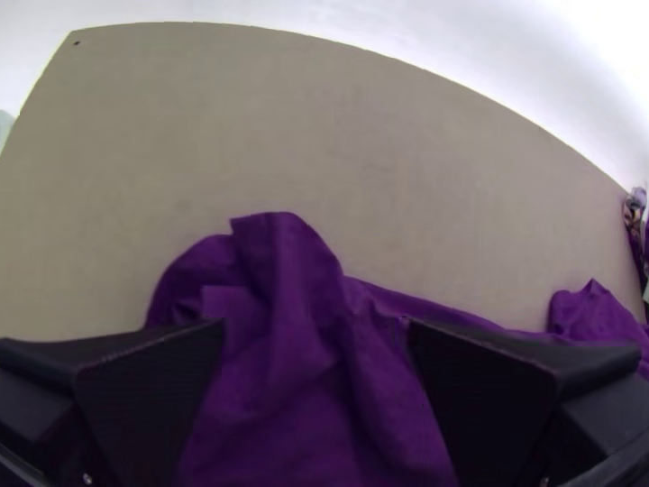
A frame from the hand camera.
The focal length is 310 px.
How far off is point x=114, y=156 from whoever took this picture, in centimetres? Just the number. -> 17.3
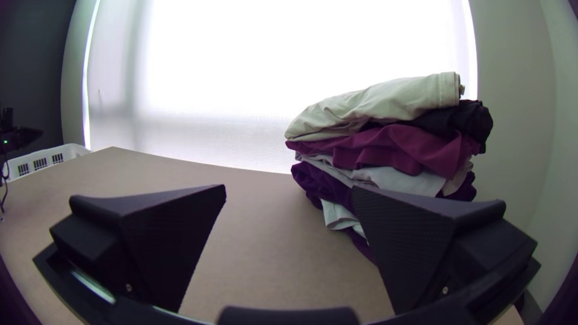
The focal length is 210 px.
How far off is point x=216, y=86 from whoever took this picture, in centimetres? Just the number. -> 64.6
